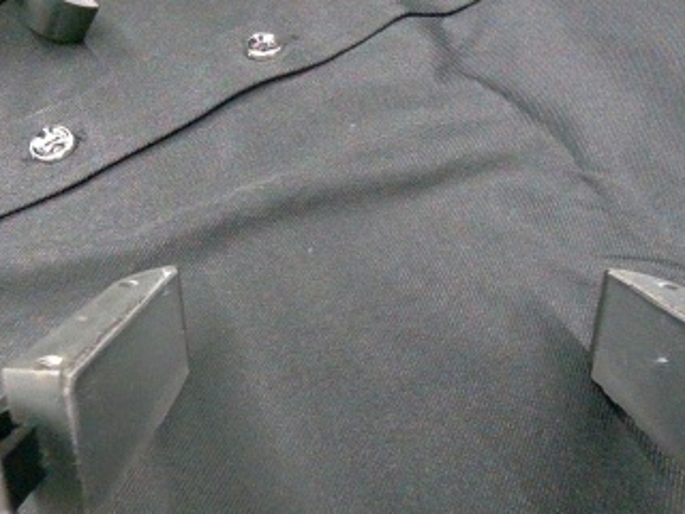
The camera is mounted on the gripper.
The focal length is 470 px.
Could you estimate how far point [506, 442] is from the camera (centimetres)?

Looks like 9.0 centimetres.

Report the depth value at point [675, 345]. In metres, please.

About 0.067 metres from the camera.

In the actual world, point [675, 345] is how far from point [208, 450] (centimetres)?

Somewhere around 8.2 centimetres.

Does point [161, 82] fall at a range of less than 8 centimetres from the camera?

no

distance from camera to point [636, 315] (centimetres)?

The camera is 7.4 centimetres from point [636, 315].

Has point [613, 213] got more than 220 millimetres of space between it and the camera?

no

